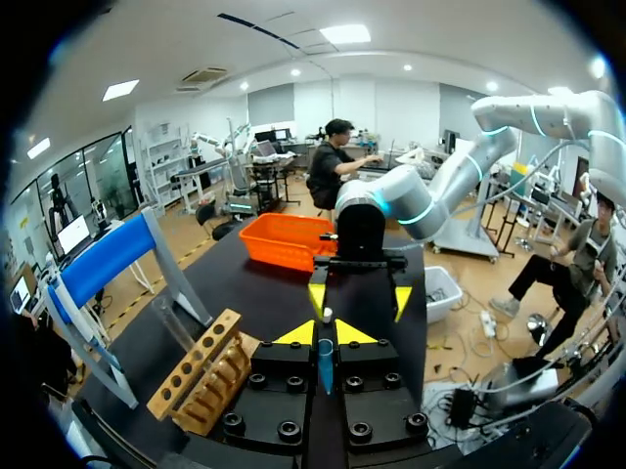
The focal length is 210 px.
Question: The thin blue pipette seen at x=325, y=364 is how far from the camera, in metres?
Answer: 0.09 metres.

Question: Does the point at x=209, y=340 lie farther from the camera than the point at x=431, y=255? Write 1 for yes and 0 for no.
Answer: 0

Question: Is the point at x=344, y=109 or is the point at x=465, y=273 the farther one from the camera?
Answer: The point at x=344, y=109.

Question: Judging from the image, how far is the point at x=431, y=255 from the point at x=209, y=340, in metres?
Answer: 2.01 metres.

